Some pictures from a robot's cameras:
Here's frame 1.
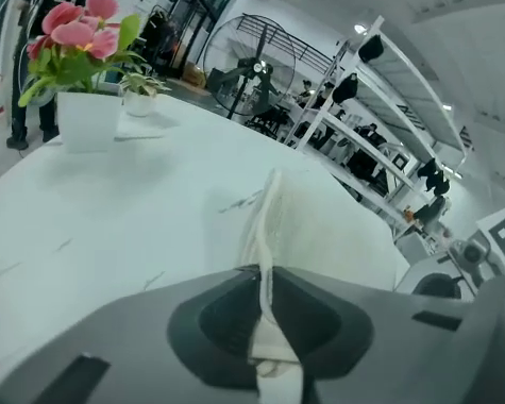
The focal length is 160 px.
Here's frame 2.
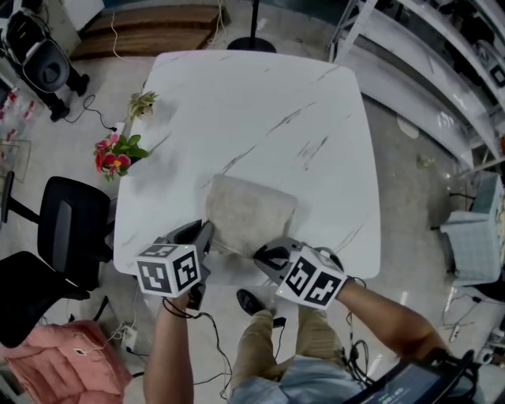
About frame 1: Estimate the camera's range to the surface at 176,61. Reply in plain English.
It's 3.58 m away.
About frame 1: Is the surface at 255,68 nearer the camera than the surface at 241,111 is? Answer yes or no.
Yes.
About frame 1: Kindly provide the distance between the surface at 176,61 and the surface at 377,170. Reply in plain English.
I'd say 5.99 m.
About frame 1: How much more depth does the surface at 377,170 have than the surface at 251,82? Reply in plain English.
Just about 1.26 m.
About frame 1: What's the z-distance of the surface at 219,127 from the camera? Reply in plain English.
0.41 m, roughly.
